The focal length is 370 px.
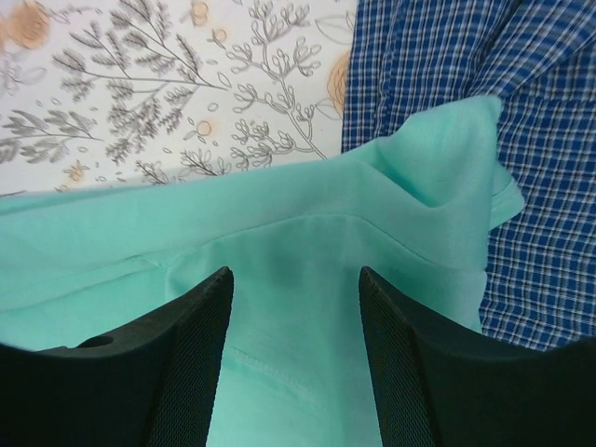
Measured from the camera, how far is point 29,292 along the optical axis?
240 millimetres

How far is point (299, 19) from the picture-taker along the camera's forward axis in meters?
0.204

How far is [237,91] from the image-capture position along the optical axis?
0.703ft

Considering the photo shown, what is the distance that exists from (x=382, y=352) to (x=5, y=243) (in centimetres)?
24.1

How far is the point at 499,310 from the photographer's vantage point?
6.78 inches

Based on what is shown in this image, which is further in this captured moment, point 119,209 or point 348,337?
point 119,209

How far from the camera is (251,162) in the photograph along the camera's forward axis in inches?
8.51

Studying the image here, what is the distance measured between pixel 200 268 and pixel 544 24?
19.6cm

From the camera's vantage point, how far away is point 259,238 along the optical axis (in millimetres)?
193

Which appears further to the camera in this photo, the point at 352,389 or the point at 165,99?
the point at 165,99

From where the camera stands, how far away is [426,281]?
0.155 m

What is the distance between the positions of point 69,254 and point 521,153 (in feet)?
0.840

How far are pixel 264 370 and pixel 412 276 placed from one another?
3.88 inches

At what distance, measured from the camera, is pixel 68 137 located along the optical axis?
23.9cm

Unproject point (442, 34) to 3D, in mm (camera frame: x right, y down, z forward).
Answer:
(66, -88, 165)

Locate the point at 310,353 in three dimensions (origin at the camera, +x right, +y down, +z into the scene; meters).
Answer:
(0.006, 0.066, 0.191)

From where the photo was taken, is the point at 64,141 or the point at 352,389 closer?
the point at 352,389
